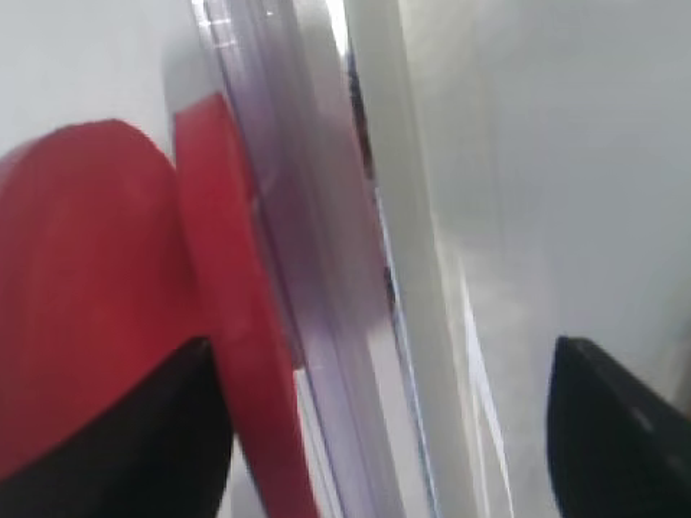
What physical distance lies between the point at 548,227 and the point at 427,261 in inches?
1.20

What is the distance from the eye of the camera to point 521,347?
183mm

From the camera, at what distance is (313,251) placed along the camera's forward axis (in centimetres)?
17.7

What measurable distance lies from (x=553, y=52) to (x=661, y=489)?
0.097 m

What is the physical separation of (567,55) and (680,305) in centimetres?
6.9

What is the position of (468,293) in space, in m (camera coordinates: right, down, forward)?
(0.031, 0.009, 0.177)

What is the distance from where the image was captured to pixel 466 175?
162 mm

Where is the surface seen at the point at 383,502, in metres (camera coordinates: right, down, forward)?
(0.011, 0.071, 0.215)

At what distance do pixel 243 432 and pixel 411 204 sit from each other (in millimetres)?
81

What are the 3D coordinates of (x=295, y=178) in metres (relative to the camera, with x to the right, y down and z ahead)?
(-0.012, -0.019, 0.168)

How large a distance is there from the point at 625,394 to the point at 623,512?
15 millimetres

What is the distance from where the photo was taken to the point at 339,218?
172mm

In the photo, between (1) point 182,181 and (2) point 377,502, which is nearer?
(1) point 182,181

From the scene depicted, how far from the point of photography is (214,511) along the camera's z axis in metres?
0.116

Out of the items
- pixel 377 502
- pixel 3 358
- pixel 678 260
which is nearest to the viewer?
pixel 3 358

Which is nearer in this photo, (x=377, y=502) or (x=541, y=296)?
(x=541, y=296)

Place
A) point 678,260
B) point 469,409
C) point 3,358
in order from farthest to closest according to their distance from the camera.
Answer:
point 469,409, point 678,260, point 3,358

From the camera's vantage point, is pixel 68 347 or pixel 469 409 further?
pixel 469 409

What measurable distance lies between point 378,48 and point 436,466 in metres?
0.119

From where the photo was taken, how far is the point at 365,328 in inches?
7.32

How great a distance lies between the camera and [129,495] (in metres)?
0.082

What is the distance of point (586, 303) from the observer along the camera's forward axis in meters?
0.174

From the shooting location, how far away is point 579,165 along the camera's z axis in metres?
0.157
